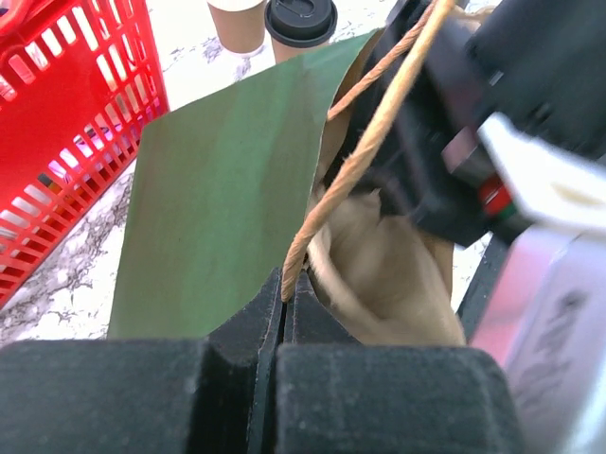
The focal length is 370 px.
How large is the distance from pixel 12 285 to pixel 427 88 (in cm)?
45.5

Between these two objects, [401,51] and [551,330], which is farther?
[401,51]

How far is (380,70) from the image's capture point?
5.52 inches

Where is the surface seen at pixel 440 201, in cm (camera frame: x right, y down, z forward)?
(3.5, -0.8, 9.5)

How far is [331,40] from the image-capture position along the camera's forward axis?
55.5 centimetres

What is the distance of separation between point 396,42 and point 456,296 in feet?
1.17

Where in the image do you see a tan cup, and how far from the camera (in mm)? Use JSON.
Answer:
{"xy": [238, 17], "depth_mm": 463}

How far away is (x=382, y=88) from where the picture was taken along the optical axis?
145mm

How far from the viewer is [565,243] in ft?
0.20

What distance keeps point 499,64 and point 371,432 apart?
4.15 inches

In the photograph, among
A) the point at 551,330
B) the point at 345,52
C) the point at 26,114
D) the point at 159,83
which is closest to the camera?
the point at 551,330

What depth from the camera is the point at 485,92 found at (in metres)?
0.10

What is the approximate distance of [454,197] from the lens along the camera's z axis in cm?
9.7

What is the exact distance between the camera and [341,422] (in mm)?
30

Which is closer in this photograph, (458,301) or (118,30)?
(118,30)

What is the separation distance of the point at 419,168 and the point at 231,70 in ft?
1.62

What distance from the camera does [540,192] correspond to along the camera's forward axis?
2.79 inches

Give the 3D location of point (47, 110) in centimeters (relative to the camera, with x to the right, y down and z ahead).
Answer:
(-21.6, -10.2, 30.7)

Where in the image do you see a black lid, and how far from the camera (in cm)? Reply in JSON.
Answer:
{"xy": [301, 17], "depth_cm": 42.9}
